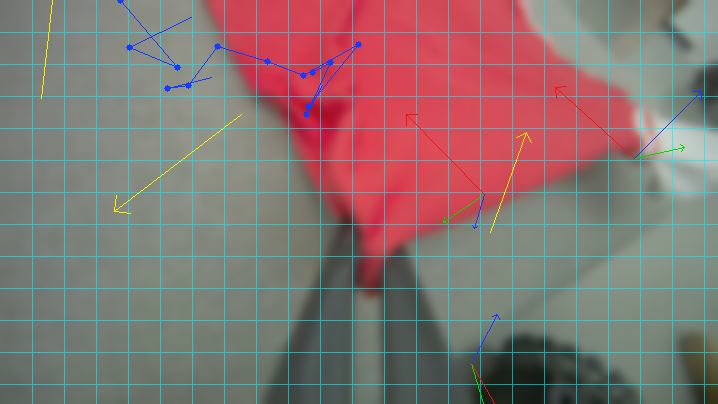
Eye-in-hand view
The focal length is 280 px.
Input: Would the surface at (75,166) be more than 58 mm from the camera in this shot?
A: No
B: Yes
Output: B
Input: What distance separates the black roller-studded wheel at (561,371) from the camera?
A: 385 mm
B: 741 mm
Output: A
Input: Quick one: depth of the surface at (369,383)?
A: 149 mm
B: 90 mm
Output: A
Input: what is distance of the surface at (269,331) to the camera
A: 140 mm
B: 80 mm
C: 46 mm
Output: A
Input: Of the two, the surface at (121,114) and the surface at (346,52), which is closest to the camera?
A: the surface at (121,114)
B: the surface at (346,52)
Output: A
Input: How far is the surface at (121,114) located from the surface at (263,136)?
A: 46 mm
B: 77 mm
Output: B
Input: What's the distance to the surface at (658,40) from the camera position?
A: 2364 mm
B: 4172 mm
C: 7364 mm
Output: A
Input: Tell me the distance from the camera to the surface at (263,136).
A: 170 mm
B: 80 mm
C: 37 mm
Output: A
